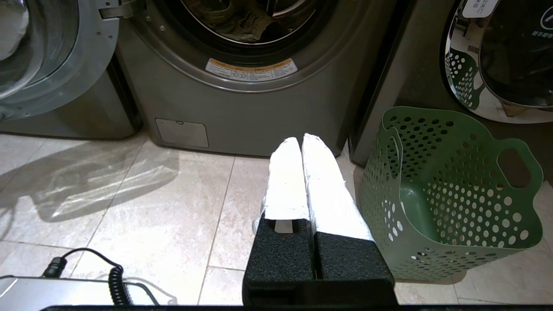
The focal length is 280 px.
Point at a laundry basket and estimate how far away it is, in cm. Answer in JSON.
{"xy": [450, 218], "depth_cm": 79.6}
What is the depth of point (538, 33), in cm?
59.2
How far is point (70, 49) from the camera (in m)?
0.593
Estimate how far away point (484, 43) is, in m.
0.611
